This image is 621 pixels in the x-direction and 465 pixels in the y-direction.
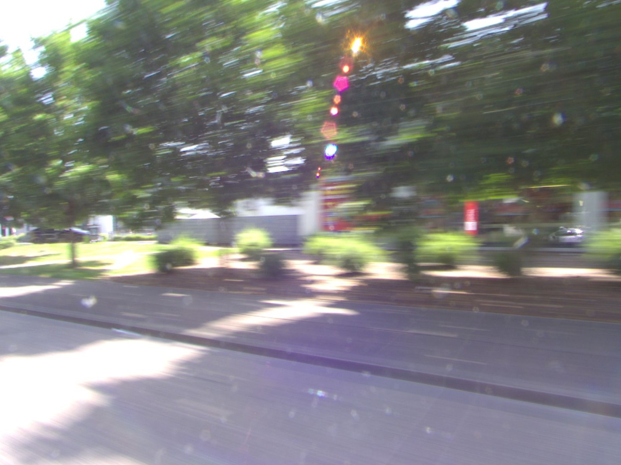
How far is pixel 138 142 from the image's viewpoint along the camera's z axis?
1069 centimetres

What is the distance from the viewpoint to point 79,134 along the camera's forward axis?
9570 mm

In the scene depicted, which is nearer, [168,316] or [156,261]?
[168,316]

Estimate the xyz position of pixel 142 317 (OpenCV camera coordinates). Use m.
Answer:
(-3.01, 1.46, 7.22)

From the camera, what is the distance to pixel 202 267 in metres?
14.5

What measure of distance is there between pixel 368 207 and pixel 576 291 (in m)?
4.42

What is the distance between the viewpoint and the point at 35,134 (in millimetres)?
13453

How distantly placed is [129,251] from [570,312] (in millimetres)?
20093

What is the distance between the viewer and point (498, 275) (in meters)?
9.20

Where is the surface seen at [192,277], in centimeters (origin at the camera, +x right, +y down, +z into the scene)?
(-343, 127, 1178)

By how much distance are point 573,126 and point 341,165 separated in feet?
11.4

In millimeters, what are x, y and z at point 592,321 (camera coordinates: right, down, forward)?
(4191, 1282, 6266)

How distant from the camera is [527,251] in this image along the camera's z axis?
8041 millimetres

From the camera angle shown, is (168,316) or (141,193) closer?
(168,316)

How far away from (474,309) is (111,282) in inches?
385

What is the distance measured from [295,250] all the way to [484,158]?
13.9 metres

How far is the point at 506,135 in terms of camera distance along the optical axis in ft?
19.4

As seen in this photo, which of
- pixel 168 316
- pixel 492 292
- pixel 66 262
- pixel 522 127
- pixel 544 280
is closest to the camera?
pixel 522 127

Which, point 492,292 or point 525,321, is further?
point 492,292

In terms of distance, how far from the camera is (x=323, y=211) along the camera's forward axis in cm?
1976

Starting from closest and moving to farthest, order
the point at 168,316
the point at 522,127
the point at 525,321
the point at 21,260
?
the point at 522,127 → the point at 525,321 → the point at 168,316 → the point at 21,260

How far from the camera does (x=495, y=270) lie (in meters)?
9.36

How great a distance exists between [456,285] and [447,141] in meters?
4.44
